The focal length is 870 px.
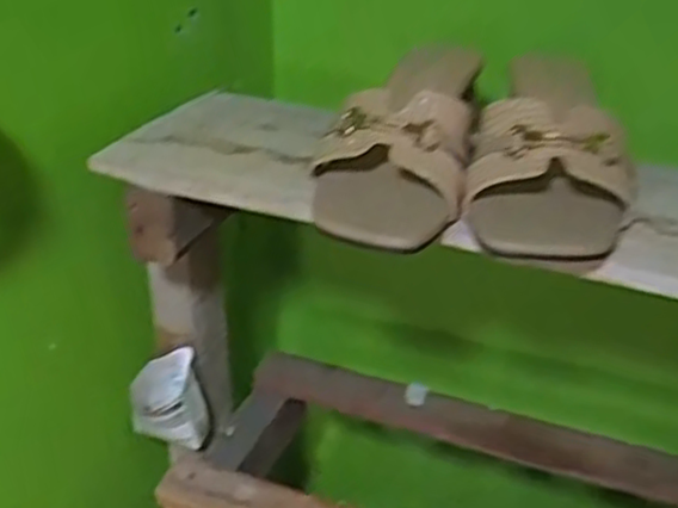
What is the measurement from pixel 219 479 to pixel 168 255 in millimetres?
207

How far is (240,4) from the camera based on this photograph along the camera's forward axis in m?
0.734

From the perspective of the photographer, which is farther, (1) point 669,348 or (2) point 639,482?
(1) point 669,348

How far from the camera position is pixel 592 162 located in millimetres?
463

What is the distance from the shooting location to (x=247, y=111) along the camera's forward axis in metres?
0.647

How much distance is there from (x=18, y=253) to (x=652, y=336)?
1.760ft

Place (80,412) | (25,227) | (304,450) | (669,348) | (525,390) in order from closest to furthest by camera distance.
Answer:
(25,227)
(80,412)
(669,348)
(525,390)
(304,450)

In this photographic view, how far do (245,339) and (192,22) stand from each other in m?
0.367

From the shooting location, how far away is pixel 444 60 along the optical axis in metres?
0.593

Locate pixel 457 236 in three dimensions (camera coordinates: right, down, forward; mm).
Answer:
(65, -10, 476)

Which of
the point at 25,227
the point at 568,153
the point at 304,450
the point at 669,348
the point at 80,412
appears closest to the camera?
the point at 568,153

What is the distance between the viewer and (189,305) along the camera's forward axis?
67.7 centimetres

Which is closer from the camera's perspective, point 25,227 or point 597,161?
point 597,161

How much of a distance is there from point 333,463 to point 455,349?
10.21 inches

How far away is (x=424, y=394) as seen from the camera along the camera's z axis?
770 mm

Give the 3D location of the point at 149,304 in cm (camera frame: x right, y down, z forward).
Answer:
(-14.8, 4.0, 68.2)

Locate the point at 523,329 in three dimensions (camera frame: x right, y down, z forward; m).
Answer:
(0.186, 0.077, 0.876)

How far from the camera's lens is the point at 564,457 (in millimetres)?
703

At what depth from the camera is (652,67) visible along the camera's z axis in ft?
2.444

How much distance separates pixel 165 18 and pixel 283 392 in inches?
13.83

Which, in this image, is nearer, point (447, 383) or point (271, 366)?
point (271, 366)

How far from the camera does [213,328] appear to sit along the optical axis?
711 millimetres
